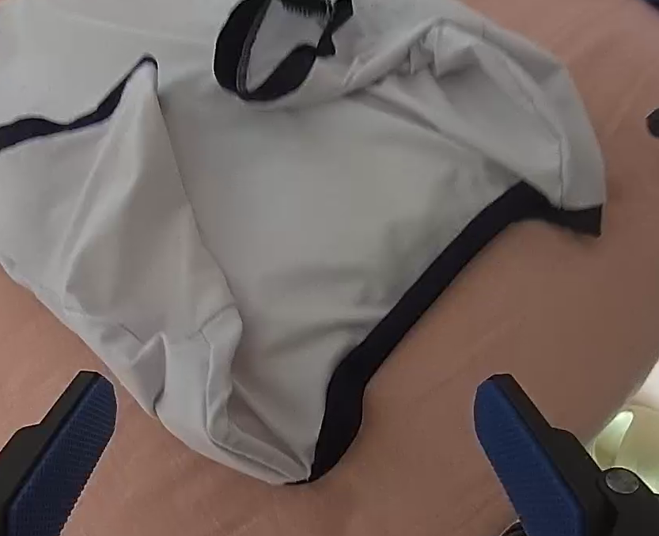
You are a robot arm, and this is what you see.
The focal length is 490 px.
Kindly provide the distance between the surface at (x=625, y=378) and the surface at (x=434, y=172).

That's roughly 5.0 inches.

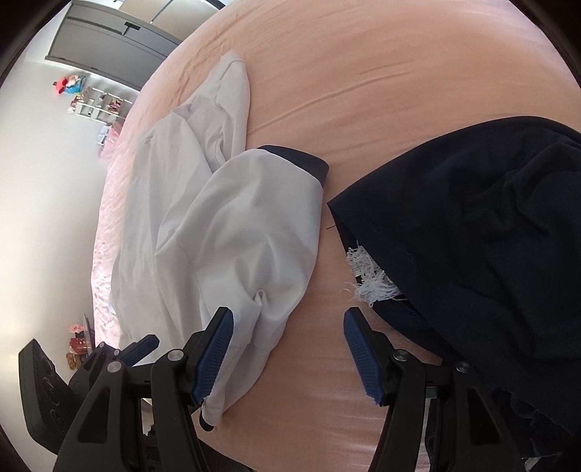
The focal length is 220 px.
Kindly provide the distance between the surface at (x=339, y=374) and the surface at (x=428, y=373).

That's roughly 3.1 inches.

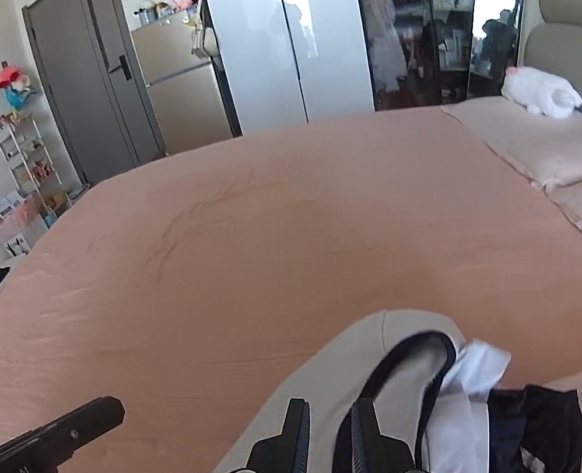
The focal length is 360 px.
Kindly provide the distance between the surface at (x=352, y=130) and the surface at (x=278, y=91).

That's roughly 39.8 inches.

